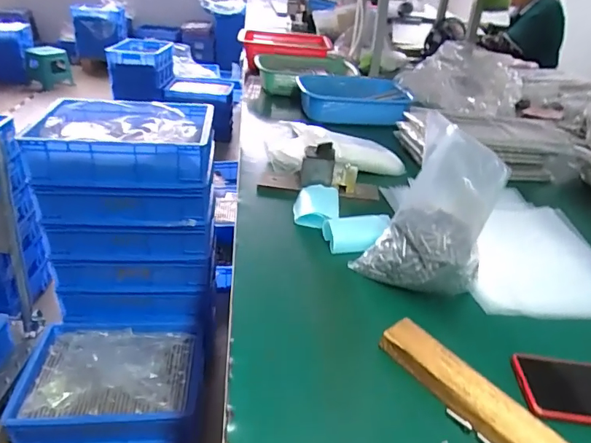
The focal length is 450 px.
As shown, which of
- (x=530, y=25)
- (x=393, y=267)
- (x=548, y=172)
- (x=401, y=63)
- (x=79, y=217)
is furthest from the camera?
(x=530, y=25)

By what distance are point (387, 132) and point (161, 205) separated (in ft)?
1.87

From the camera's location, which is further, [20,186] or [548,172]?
[20,186]

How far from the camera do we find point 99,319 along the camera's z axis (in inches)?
47.92

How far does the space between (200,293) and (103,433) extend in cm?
38.8

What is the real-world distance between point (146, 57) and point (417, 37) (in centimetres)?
157.1

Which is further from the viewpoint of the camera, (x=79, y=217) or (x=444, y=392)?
(x=79, y=217)

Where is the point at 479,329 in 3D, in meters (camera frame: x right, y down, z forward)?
(0.224, 0.132, 0.555)

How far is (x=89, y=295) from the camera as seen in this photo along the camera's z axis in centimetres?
118.8

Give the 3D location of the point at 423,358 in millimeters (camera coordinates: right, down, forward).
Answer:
(129, 139, 461)

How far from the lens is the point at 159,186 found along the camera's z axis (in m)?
1.04

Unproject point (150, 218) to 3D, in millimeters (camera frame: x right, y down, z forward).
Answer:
(-346, -8, 1086)

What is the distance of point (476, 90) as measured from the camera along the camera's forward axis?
1.34 m

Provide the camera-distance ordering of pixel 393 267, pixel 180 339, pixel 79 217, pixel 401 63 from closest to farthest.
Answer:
pixel 393 267 < pixel 79 217 < pixel 180 339 < pixel 401 63

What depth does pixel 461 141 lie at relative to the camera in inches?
18.61

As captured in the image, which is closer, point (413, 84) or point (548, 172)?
point (548, 172)

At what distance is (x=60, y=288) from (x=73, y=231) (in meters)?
0.19

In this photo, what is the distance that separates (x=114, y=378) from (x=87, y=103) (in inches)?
27.01

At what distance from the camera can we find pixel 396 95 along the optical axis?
3.677 ft

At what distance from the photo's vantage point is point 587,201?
89.8 cm

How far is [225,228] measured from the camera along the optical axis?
6.112 ft

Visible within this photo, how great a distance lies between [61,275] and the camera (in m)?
1.16

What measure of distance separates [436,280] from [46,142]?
85.4cm
